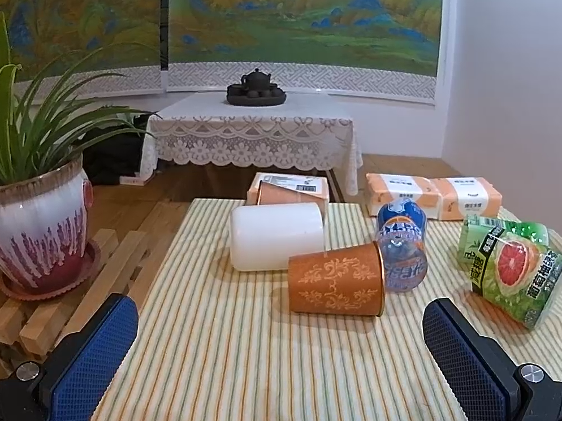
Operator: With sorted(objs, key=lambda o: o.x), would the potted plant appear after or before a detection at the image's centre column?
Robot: before
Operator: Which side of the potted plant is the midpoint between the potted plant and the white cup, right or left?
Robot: right
